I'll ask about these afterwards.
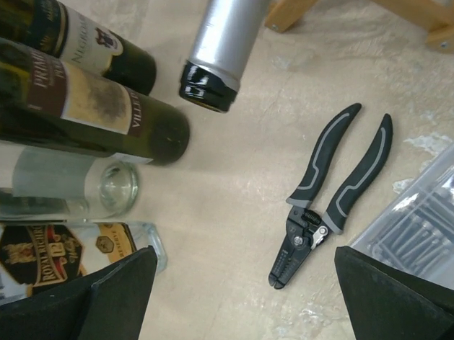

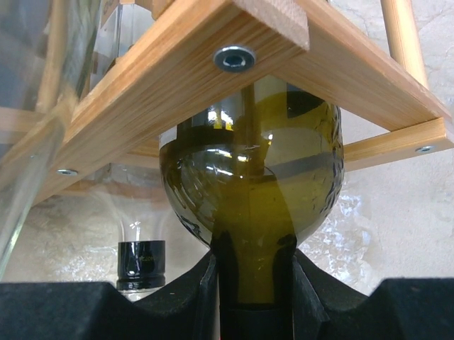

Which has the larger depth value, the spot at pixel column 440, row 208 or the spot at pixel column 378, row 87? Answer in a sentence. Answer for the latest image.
Of the pair the spot at pixel column 440, row 208 and the spot at pixel column 378, row 87, the one farther out is the spot at pixel column 440, row 208.

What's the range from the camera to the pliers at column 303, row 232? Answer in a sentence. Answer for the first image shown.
Seen from the camera, the pliers at column 303, row 232 lie at a depth of 26.9 cm.

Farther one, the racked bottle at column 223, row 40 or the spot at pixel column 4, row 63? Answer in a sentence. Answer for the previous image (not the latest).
Of the two, the racked bottle at column 223, row 40 and the spot at pixel column 4, row 63, the farther is the spot at pixel column 4, row 63.

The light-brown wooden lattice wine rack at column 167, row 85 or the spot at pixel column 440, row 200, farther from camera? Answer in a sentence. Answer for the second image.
In terms of distance to the camera, between the light-brown wooden lattice wine rack at column 167, row 85 and the spot at pixel column 440, row 200 the larger belongs to the spot at pixel column 440, row 200.

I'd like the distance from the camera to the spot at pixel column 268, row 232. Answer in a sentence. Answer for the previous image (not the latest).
Relative to the camera, the spot at pixel column 268, row 232 sits at a depth of 29.7 cm.

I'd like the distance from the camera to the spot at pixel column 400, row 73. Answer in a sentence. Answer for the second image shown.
The estimated depth of the spot at pixel column 400, row 73 from the camera is 8.9 cm.

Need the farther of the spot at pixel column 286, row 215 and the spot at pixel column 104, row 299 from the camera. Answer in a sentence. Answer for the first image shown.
Comparing the spot at pixel column 286, row 215 with the spot at pixel column 104, row 299, the object at greater depth is the spot at pixel column 286, row 215.

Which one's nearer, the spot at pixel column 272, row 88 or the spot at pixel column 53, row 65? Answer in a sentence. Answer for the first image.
The nearer to the camera, of the spot at pixel column 272, row 88 and the spot at pixel column 53, row 65, is the spot at pixel column 53, row 65.

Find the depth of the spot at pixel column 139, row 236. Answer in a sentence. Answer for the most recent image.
Along the camera's viewing axis, the spot at pixel column 139, row 236 is 20.0 cm out.

